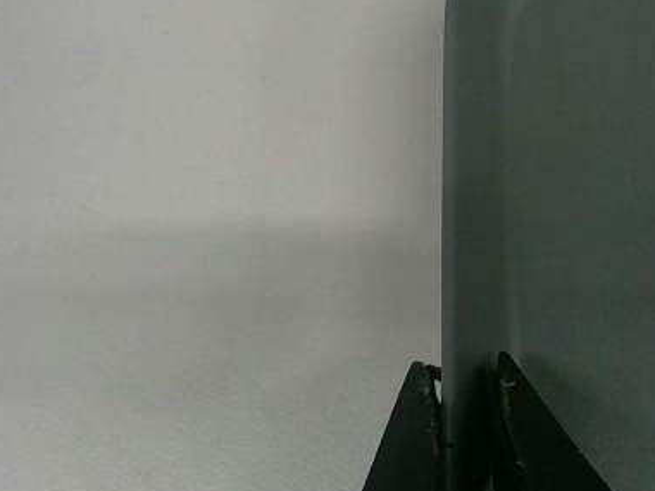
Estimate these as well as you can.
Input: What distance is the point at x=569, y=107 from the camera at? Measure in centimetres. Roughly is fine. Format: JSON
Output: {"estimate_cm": 12}
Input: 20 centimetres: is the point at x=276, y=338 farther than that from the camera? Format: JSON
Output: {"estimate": false}
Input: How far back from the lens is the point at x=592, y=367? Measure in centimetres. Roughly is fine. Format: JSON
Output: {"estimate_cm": 10}
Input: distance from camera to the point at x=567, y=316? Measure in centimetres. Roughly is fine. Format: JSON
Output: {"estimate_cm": 10}
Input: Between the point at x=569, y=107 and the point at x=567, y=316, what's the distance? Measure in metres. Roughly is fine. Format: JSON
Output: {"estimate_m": 0.04}
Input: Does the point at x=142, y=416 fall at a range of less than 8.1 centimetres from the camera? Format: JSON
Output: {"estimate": false}
